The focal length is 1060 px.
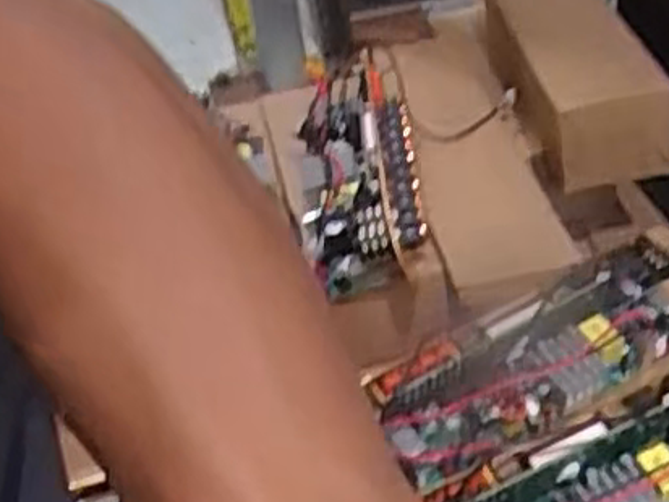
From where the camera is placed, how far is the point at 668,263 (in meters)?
0.751

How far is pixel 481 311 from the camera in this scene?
2.304ft

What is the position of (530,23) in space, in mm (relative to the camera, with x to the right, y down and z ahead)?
(195, -225, 1029)

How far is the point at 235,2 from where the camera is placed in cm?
150.9

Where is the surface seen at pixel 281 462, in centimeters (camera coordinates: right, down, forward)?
(-0.9, 3.6, 18.0)

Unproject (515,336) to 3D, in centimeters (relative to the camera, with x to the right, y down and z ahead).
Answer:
(12.3, 5.7, 70.2)

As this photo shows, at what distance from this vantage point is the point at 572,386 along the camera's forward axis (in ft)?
2.243

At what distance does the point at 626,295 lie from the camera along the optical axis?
717mm

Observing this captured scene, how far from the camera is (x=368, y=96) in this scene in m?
0.819

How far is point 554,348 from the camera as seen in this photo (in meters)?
0.697

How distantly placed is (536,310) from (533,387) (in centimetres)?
5.5

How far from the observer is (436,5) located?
4.599ft

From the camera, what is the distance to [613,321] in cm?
70.8
